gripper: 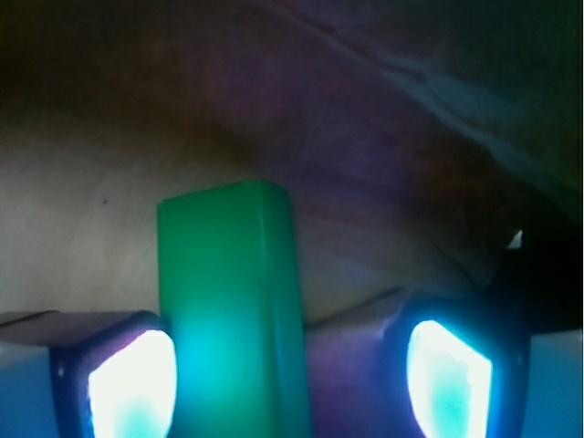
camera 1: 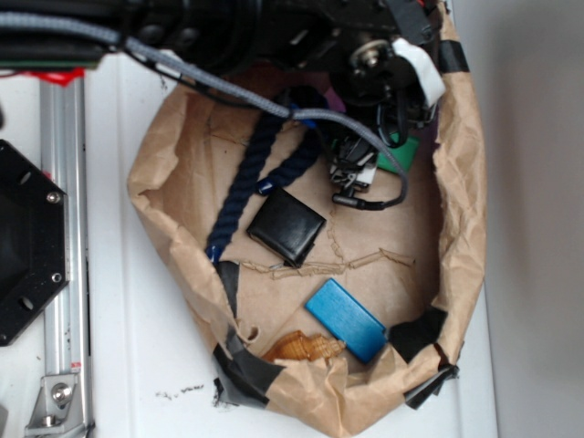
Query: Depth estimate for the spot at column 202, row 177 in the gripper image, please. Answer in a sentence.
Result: It's roughly 95 millimetres from the lens.
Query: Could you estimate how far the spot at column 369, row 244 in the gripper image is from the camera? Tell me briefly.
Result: Depth: 90 millimetres.
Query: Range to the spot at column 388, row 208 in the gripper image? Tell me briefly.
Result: Somewhere near 90 millimetres.
